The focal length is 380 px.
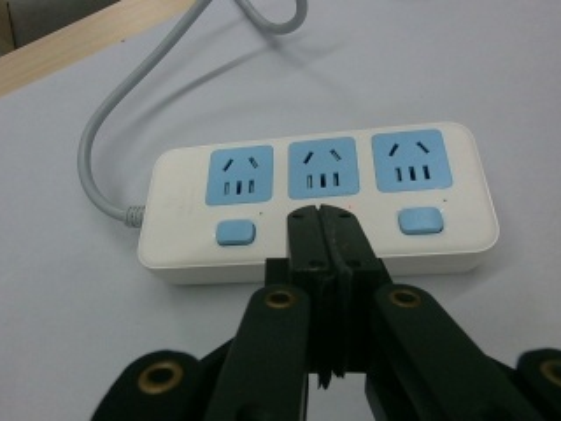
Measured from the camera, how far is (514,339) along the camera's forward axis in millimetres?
166

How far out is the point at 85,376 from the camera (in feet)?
0.63

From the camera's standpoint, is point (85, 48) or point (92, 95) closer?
point (92, 95)

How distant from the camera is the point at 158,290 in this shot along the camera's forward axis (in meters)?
0.21

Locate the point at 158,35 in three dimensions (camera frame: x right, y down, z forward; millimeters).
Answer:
(-100, -143, 313)

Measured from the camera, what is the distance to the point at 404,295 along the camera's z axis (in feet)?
0.24

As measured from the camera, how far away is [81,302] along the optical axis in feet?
0.69

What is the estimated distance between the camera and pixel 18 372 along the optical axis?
0.20 meters

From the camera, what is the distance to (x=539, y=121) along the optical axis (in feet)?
0.70

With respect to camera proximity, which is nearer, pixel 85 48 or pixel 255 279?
pixel 255 279

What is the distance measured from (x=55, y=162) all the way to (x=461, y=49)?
0.29 m

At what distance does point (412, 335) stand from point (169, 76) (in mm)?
277

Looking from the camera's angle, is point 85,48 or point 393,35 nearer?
point 393,35

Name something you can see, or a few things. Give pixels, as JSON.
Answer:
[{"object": "white power strip", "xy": [314, 200]}]

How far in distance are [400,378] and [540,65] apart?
0.25 m

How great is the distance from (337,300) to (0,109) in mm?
338

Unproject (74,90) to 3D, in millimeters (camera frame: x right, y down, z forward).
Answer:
(-160, -94, 298)

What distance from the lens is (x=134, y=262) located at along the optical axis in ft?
0.71
